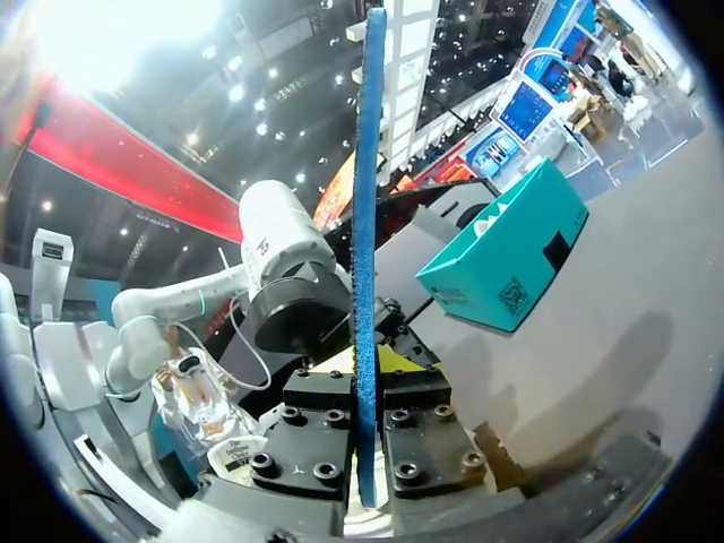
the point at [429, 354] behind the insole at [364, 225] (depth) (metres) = 0.09
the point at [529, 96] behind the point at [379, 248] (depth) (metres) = 1.31
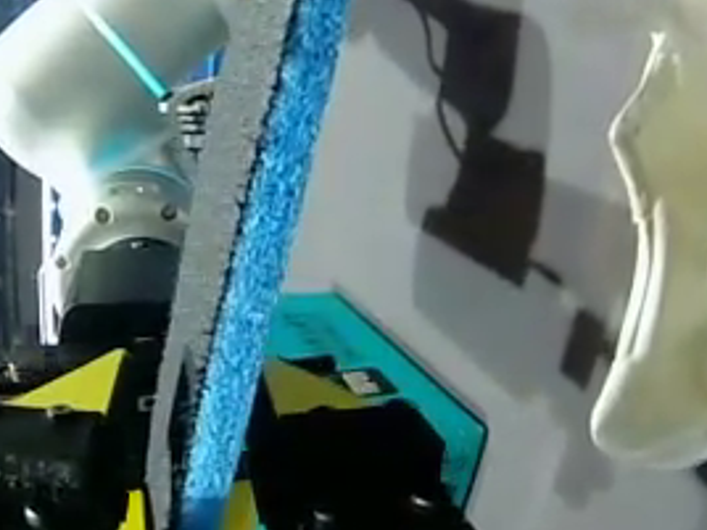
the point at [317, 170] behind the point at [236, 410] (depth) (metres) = 0.75
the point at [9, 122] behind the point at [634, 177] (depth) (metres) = 0.08
